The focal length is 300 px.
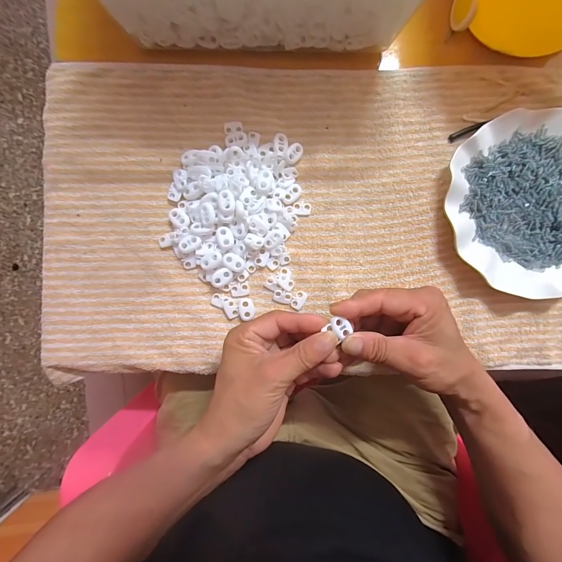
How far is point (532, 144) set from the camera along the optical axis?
0.292 metres

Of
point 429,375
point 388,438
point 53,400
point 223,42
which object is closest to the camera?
point 429,375

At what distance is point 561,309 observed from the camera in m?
0.312

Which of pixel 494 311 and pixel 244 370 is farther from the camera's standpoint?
pixel 494 311

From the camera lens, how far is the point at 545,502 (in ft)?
0.831

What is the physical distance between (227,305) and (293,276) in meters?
0.072

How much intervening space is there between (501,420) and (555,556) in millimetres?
119

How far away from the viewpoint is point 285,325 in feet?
0.816

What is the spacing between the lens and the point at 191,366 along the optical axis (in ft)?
0.981

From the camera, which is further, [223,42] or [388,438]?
[388,438]

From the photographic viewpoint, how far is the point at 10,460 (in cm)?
76.9

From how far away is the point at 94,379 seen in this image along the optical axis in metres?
0.791

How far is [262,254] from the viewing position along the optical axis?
11.62 inches

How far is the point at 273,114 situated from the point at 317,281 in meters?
0.177

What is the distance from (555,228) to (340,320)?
9.94 inches

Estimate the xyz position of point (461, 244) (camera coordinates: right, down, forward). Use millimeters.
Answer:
(178, -36, 288)

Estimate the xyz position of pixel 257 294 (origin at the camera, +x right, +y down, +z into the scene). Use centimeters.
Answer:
(-2.4, 1.4, 30.1)

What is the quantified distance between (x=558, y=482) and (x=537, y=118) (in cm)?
33.9

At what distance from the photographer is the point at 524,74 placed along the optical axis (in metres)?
0.303

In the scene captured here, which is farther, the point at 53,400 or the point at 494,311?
the point at 53,400

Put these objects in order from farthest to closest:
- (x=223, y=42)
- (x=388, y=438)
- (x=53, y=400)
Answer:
(x=53, y=400)
(x=388, y=438)
(x=223, y=42)

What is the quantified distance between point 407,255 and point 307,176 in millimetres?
133

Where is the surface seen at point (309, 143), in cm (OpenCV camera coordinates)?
(3.0, -14.0, 30.0)
